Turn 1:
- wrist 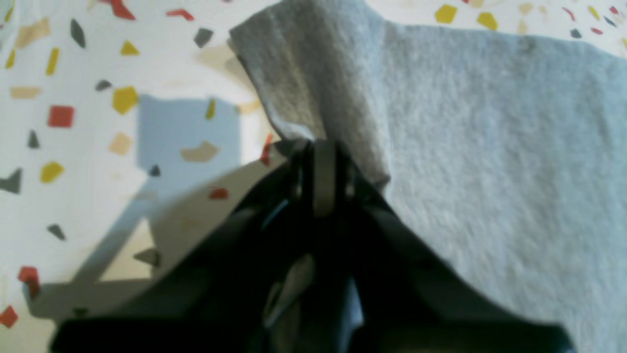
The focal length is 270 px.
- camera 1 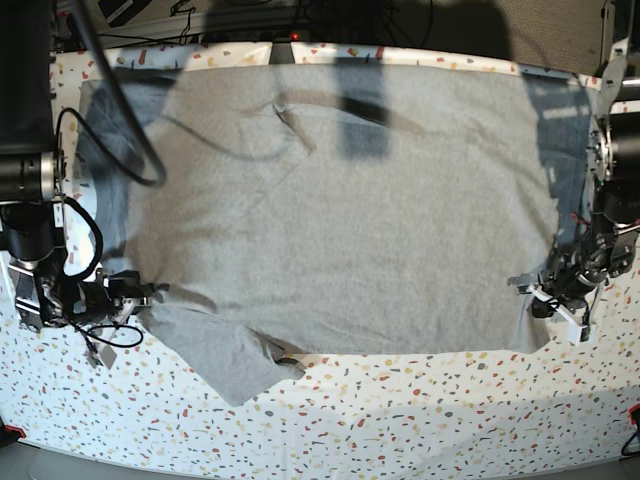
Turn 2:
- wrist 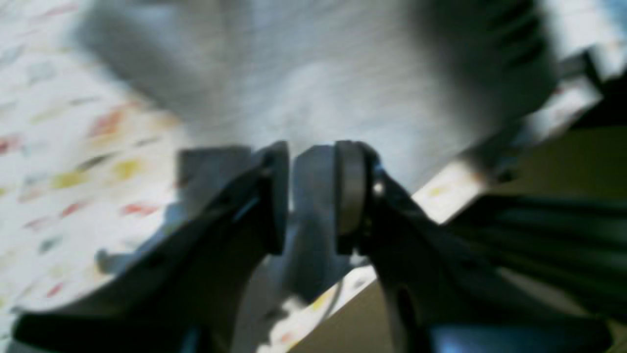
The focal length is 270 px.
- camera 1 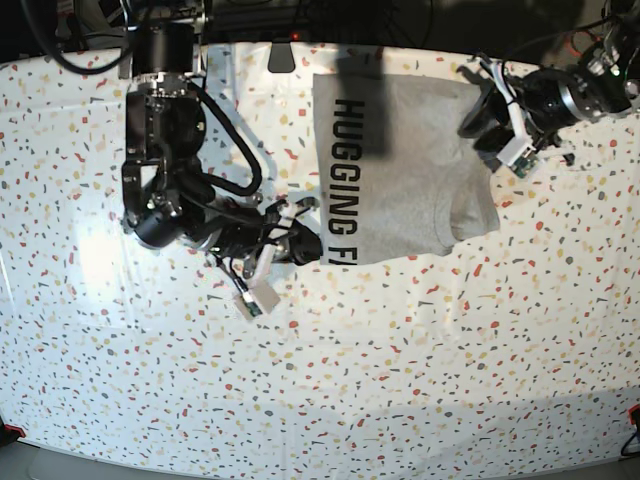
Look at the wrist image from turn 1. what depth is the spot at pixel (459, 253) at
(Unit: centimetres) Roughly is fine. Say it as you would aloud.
fourteen centimetres
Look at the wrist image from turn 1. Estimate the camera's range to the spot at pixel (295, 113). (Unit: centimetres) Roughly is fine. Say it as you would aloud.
thirteen centimetres
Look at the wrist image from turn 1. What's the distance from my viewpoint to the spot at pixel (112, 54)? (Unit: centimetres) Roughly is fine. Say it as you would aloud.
thirteen centimetres
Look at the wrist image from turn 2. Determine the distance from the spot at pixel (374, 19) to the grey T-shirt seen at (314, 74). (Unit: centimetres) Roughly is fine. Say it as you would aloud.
six centimetres
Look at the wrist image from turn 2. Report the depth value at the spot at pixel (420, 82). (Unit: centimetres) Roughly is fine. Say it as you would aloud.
eighteen centimetres
